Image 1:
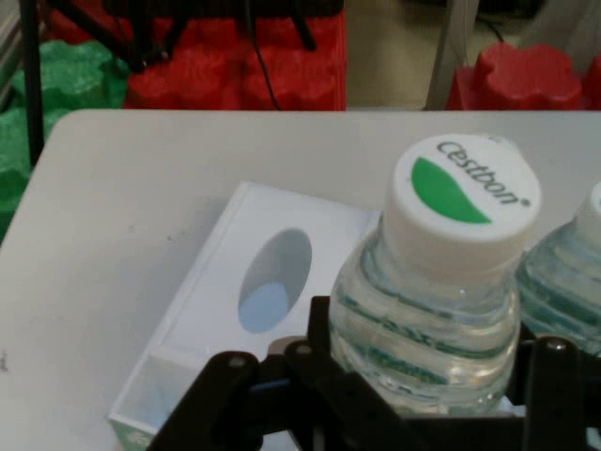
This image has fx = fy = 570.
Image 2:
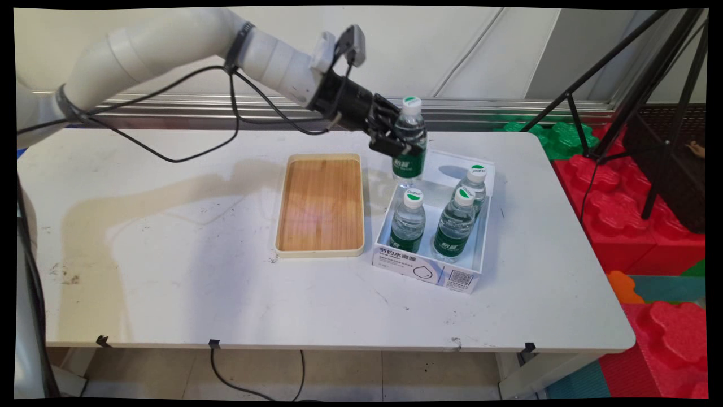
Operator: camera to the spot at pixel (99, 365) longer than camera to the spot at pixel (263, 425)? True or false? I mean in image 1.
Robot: True
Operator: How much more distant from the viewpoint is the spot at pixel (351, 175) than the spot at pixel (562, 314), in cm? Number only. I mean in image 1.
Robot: 24.9
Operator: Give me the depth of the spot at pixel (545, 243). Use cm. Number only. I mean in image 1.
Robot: 29.9
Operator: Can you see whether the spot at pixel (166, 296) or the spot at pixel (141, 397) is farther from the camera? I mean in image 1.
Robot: spot at pixel (166, 296)
